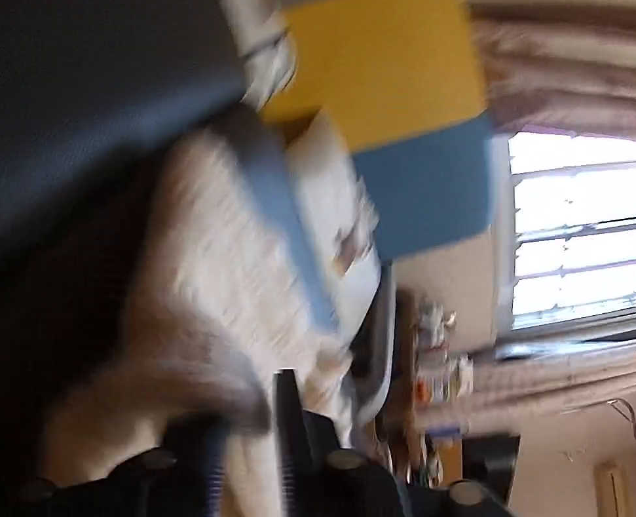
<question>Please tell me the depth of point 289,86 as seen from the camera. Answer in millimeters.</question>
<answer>roughly 949 millimeters</answer>
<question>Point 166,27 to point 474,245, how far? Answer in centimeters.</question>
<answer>roughly 157.2 centimeters</answer>
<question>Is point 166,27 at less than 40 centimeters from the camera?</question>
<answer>yes</answer>
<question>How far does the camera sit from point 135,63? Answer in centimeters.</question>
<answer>roughly 17.9 centimeters</answer>
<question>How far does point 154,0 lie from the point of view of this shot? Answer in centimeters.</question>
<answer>roughly 19.7 centimeters</answer>
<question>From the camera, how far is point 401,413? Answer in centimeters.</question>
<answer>roughly 144.0 centimeters</answer>
